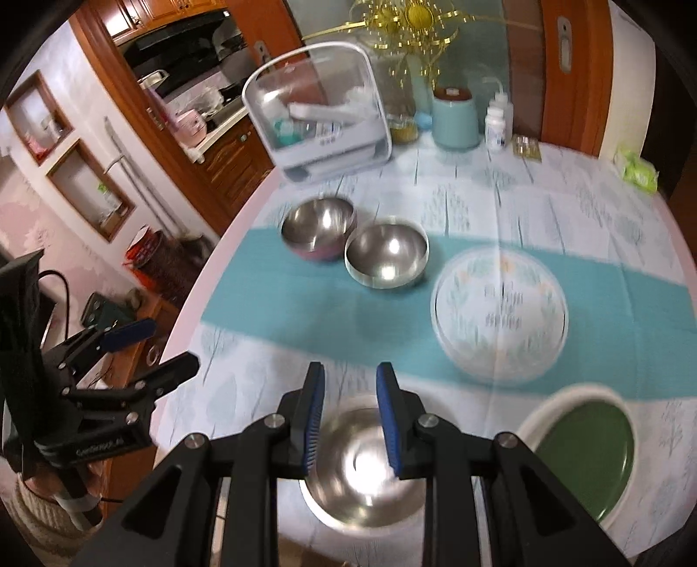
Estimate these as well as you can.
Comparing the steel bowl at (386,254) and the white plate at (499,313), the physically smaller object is the steel bowl.
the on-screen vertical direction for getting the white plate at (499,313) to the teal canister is up
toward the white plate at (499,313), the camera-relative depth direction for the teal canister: closer
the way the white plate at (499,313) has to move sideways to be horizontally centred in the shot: left.
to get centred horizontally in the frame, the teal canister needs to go left.
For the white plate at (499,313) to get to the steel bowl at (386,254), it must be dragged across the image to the left.
